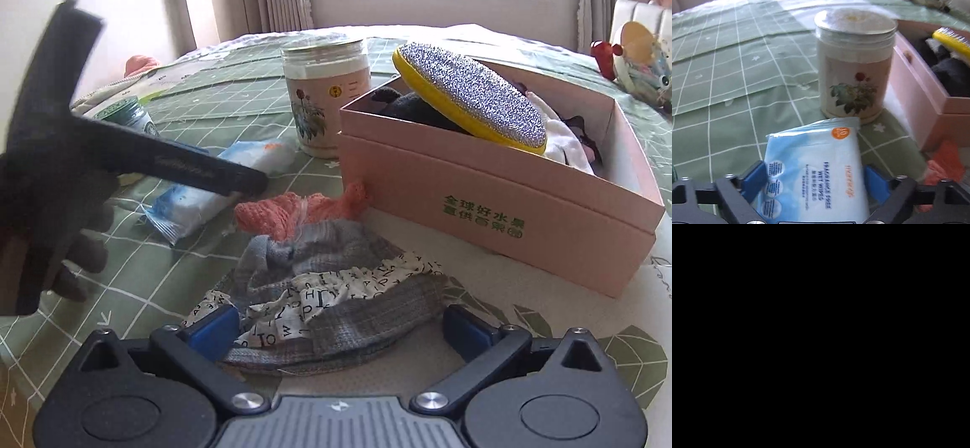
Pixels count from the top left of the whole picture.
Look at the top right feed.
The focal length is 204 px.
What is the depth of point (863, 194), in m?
0.116
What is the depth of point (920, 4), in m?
0.673
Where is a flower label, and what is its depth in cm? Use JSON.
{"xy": [855, 66], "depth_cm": 15.8}
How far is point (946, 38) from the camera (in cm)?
14.8
